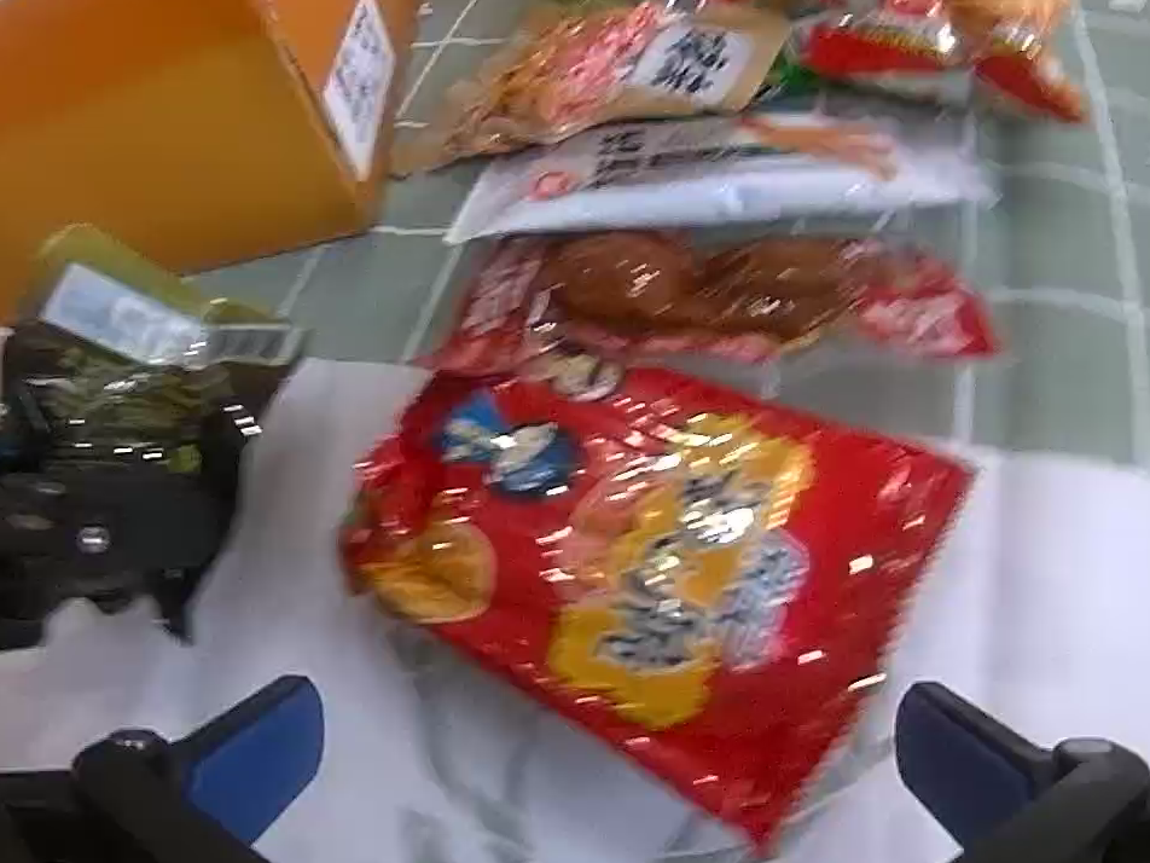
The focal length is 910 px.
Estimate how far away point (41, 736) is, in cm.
21.3
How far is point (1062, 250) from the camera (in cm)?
23.4
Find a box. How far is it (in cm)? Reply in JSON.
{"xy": [59, 105], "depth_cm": 21.6}
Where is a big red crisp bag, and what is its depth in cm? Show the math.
Pixel: (651, 567)
Opposite edges: (538, 702), (738, 393)
Apparent span = √((738 − 538)² + (702 − 393)²) = 368 px
Actual span ≈ 7.6 cm
Depth = focal length × actual span ÷ apparent span = 910 × 7.6 ÷ 368 = 18.8 cm
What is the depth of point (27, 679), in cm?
22.2
